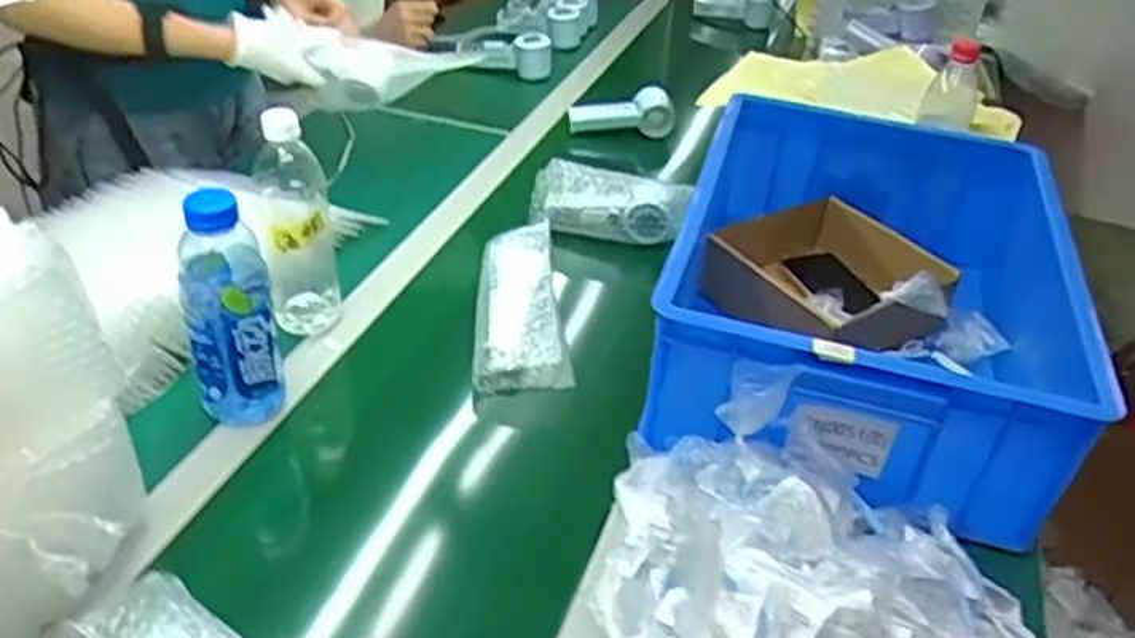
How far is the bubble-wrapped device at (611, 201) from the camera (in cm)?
109.7
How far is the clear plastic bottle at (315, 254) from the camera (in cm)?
86.5
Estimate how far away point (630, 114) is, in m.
1.31
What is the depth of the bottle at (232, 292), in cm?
75.2
